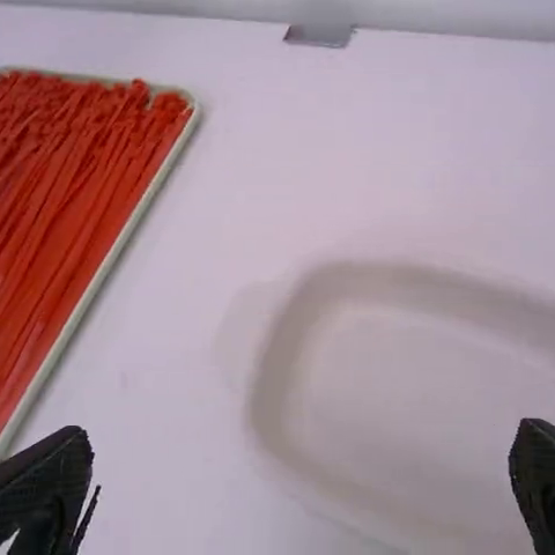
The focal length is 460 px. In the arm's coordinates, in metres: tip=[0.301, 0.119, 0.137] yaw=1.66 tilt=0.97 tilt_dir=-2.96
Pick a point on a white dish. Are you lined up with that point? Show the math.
White dish: pixel (382, 413)
Spot straight below the gripper: (346, 500)
Offset right in the picture ≈ 0.021 m
Offset up in the picture ≈ 0.047 m
Picture right, in the arm's axes = (cos(yaw), sin(yaw)) = (cos(1.66), sin(1.66)) = (-0.089, 0.996)
Picture up, in the arm's axes = (-sin(yaw), cos(yaw)) = (-0.996, -0.089)
Move = offset right * picture right + offset up * picture up = 0.021 * (-0.089, 0.996) + 0.047 * (-0.996, -0.089) = (-0.049, 0.017) m
New position = tip + move = (0.301, 0.119) + (-0.049, 0.017) = (0.252, 0.136) m
Distance to move = sqrt((-0.049)^2 + 0.017^2) = 0.052 m
Lined up (within 0.02 m)? 0.052 >= 0.02, so no
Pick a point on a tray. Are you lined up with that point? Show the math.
Tray: pixel (39, 382)
Spot straight below the gripper: (346, 500)
Offset right in the picture ≈ -0.197 m
Offset up in the picture ≈ 0.072 m
Picture right, in the arm's axes = (cos(yaw), sin(yaw)) = (cos(1.66), sin(1.66)) = (-0.089, 0.996)
Picture up, in the arm's axes = (-sin(yaw), cos(yaw)) = (-0.996, -0.089)
Move = offset right * picture right + offset up * picture up = -0.197 * (-0.089, 0.996) + 0.072 * (-0.996, -0.089) = (-0.054, -0.203) m
New position = tip + move = (0.301, 0.119) + (-0.054, -0.203) = (0.247, -0.084) m
Distance to move = sqrt((-0.054)^2 + (-0.203)^2) = 0.210 m
Lined up (within 0.02 m)? 0.210 >= 0.02, so no
